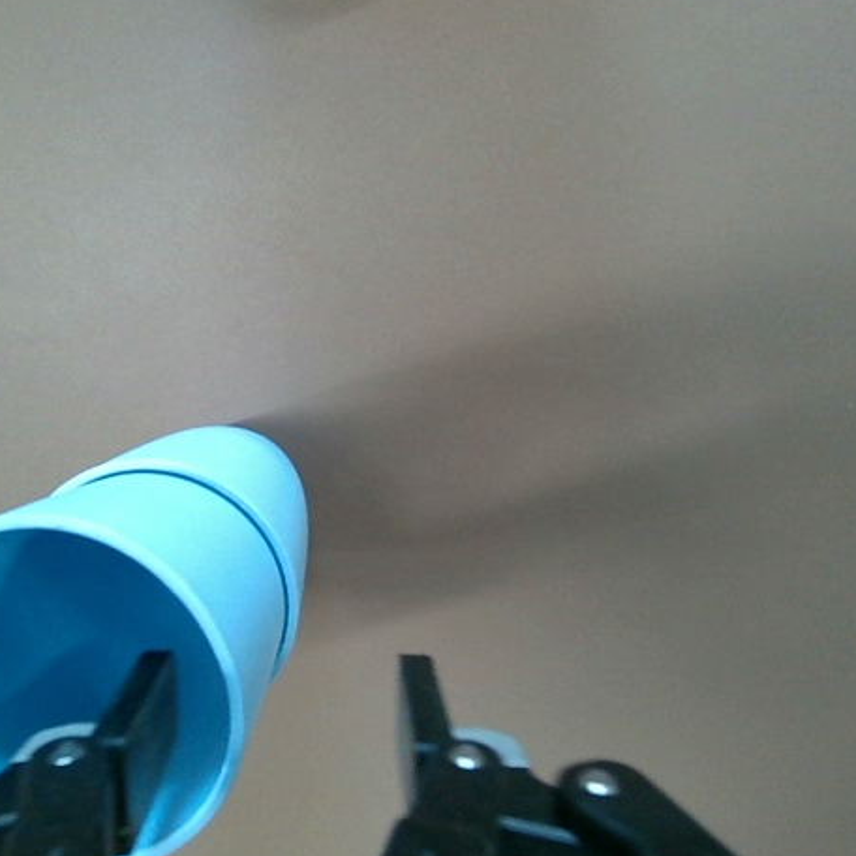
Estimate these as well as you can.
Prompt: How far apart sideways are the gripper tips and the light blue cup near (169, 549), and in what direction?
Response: 2.3 centimetres left

